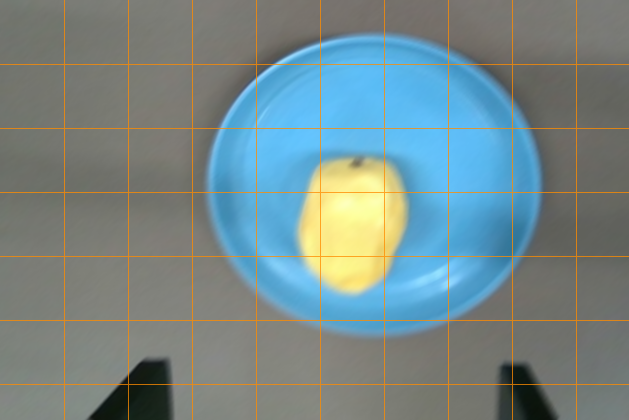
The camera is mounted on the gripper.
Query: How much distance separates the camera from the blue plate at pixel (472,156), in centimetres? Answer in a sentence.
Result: From where the picture was taken, the blue plate at pixel (472,156) is about 33.9 cm away.
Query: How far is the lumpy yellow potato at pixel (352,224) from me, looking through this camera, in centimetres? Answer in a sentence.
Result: The range from the camera to the lumpy yellow potato at pixel (352,224) is 30.6 cm.
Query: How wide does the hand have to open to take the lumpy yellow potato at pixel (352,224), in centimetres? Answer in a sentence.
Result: Side to side, the width of the lumpy yellow potato at pixel (352,224) is about 5.9 cm.
